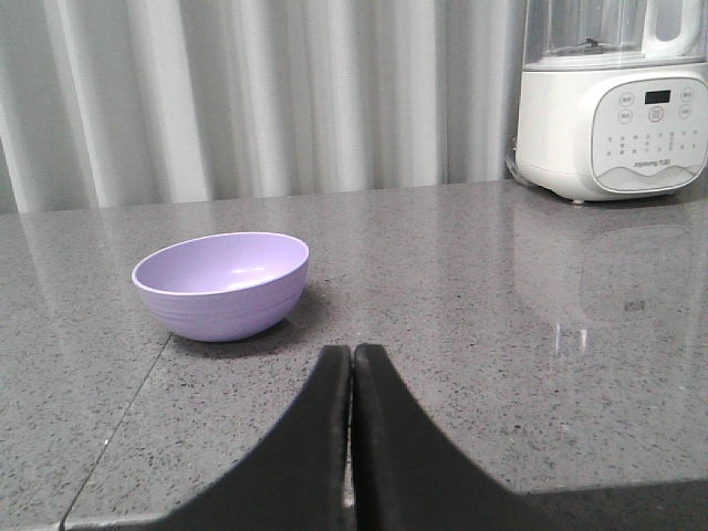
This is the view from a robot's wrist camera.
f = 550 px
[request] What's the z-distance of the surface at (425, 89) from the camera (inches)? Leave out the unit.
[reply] 33
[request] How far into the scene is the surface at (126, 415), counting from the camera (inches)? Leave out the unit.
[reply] 14
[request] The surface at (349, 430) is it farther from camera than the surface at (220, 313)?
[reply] Nope.
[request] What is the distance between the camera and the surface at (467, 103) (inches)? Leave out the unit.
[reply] 35
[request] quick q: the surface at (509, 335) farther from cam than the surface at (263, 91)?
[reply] Nope.
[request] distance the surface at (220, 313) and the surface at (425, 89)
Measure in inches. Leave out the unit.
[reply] 23
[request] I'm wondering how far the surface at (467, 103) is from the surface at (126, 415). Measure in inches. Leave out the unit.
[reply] 29
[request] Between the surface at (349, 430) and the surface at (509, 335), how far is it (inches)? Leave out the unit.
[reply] 13
